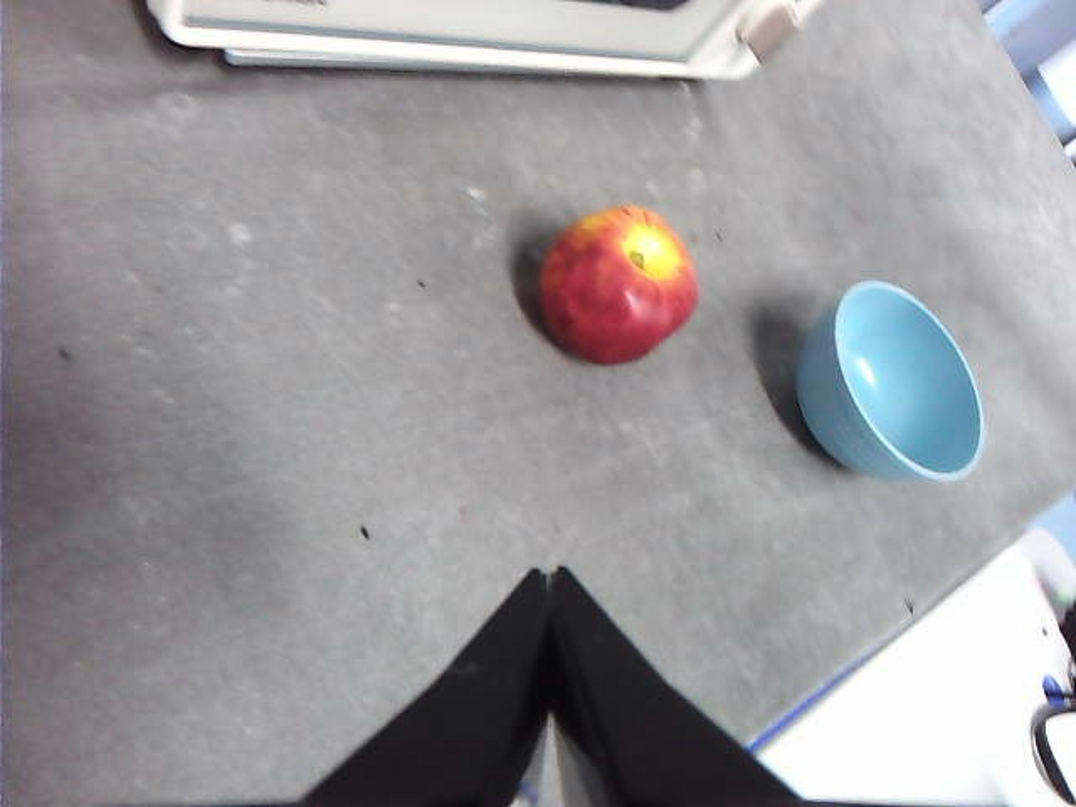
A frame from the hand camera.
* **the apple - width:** 8.1cm.
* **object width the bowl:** 11.7cm.
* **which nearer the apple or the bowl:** The apple.
